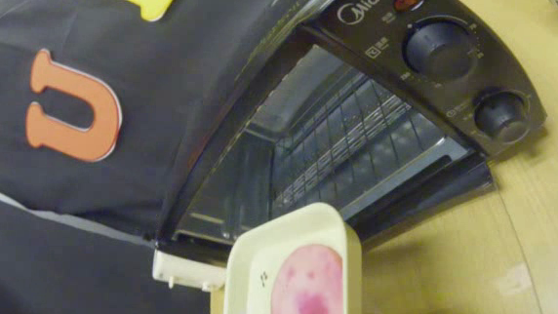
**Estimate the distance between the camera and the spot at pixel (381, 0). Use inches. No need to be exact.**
5 inches.

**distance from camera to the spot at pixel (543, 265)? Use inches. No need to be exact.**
6 inches.

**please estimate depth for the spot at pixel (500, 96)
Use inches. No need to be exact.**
6 inches.

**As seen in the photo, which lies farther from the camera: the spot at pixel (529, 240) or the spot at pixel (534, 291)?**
The spot at pixel (529, 240).

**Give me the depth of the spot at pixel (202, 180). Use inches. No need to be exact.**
10 inches.

